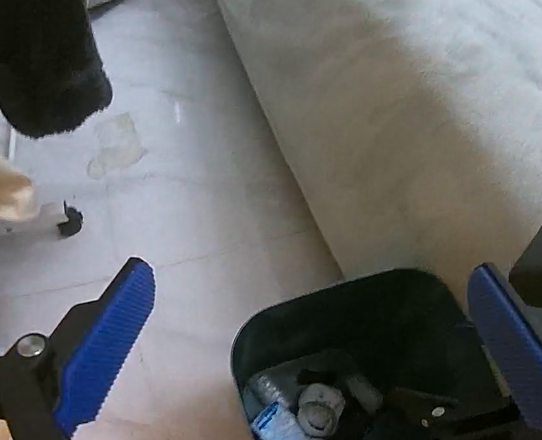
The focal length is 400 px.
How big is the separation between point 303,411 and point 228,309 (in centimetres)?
20.0

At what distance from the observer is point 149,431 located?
50.9 centimetres

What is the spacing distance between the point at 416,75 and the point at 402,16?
0.262 feet

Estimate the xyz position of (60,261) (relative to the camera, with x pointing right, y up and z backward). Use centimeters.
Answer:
(-35.9, -8.3, -61.5)

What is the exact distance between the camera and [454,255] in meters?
0.335

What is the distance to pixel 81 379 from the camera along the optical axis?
0.242ft

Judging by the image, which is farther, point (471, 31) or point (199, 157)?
point (199, 157)

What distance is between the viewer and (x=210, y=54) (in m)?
0.912

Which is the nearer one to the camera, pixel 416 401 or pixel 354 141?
pixel 416 401

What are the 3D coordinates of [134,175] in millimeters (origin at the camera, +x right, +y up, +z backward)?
(-259, 77, -721)

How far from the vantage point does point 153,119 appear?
792 millimetres

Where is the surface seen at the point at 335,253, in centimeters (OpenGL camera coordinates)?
(9.2, -4.9, -56.9)

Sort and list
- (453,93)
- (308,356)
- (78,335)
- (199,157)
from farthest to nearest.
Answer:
(199,157) > (308,356) > (453,93) > (78,335)

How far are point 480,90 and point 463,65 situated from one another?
3.4 centimetres

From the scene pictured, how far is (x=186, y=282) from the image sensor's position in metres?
0.633

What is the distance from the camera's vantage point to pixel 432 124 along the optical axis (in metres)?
0.339

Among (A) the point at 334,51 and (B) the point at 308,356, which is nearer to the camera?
(A) the point at 334,51

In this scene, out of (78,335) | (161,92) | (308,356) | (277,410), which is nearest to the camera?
(78,335)

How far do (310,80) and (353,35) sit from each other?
0.356 feet

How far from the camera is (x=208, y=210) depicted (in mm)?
703

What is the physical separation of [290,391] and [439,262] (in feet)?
1.012

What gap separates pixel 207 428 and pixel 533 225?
0.493 m

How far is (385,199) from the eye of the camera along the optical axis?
41.7 centimetres
